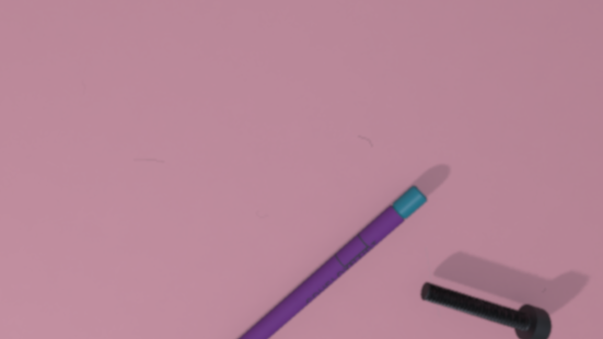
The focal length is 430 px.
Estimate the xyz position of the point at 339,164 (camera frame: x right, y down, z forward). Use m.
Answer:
(0.016, -0.002, 0.173)

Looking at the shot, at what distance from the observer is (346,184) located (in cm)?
17.5

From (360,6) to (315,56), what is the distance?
0.025 meters

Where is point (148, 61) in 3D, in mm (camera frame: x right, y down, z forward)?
(-60, -42, 166)

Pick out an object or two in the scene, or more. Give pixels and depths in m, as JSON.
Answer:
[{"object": "bolt", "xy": [523, 319], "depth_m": 0.175}, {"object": "pen", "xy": [325, 275], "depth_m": 0.175}]

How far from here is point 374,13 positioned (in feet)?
0.526

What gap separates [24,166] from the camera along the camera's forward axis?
0.177 meters

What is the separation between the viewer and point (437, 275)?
18.3 centimetres

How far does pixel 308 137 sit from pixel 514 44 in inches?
3.43

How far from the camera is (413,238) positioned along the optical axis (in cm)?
18.0

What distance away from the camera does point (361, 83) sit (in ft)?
0.545

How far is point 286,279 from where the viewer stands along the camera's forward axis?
185 millimetres

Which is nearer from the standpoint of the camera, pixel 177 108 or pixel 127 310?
pixel 177 108

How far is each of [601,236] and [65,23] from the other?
233 mm

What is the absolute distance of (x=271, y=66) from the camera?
0.165 meters

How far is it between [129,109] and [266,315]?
103mm
